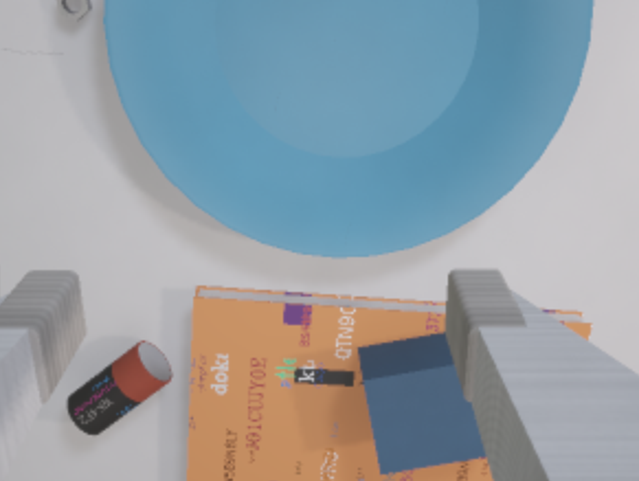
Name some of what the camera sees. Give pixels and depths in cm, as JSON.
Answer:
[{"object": "book", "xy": [312, 416], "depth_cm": 39.3}, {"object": "nut", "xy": [64, 7], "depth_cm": 31.9}, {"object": "battery", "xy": [119, 387], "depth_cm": 36.9}, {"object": "plate", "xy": [348, 18], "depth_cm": 32.6}, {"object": "block", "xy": [418, 405], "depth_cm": 35.6}]

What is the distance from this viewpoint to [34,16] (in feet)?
1.065

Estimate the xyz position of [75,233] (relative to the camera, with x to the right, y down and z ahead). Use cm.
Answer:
(-12.1, -0.3, 36.4)

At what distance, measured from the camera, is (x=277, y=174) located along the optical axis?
13.64 inches

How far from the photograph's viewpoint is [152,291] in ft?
1.238

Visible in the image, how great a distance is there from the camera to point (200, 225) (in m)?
0.365

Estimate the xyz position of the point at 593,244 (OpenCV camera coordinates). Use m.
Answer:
(0.140, 0.002, 0.377)

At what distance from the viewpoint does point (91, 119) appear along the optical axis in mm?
343

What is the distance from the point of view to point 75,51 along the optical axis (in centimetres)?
33.1

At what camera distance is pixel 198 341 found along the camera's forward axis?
0.374 meters

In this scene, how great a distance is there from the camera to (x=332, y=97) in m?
0.339
